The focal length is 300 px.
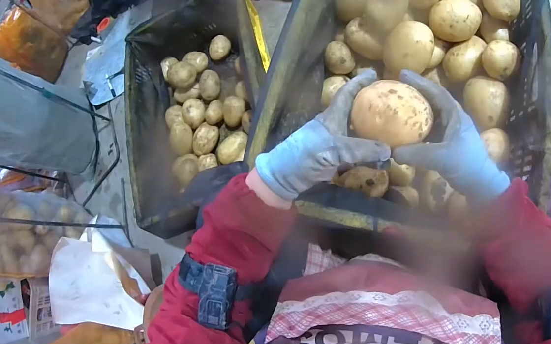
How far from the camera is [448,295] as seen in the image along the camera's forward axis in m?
0.267

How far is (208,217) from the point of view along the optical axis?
329 mm

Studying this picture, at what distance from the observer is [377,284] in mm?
297

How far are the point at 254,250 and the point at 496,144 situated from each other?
1.258ft

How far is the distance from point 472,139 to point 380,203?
0.454 ft

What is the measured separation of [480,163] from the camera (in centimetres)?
26.6

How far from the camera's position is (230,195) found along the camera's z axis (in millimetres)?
309

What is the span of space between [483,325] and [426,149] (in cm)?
19.2

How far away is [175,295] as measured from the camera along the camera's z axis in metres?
0.310

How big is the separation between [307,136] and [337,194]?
99 millimetres

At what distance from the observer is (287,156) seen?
30.3 centimetres

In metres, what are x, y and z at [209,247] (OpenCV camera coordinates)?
(-0.072, 0.079, 0.313)

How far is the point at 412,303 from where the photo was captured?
0.790 feet

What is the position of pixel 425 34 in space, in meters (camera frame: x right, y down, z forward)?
(0.229, -0.225, 0.403)

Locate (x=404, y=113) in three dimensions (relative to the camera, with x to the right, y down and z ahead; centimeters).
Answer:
(12.4, -5.9, 27.2)

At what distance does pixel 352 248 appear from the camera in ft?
1.882

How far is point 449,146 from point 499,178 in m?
0.070
